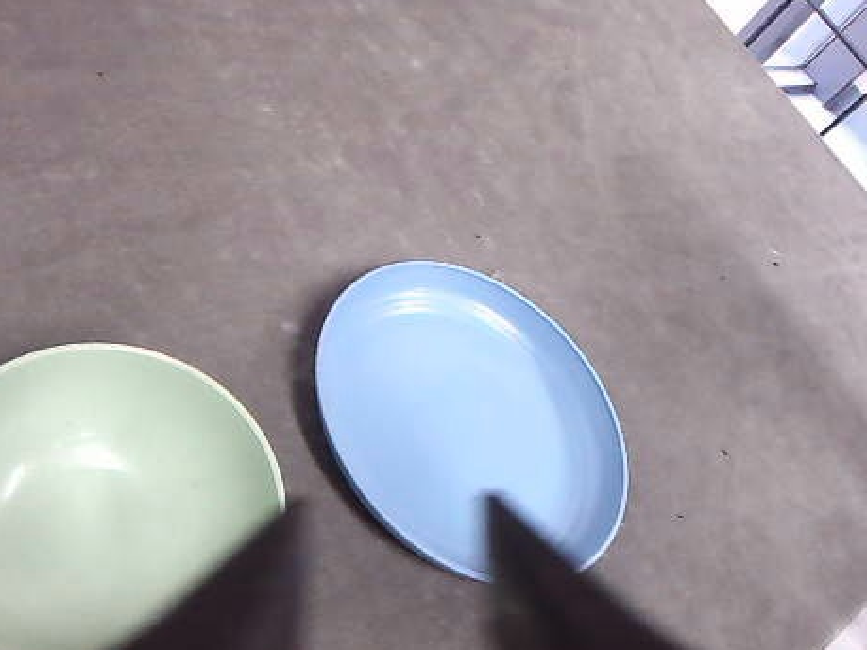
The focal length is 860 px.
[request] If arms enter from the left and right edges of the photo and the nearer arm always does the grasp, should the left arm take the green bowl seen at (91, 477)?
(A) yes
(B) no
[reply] (A)
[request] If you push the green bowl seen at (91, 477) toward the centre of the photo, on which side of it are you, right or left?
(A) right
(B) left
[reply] (B)
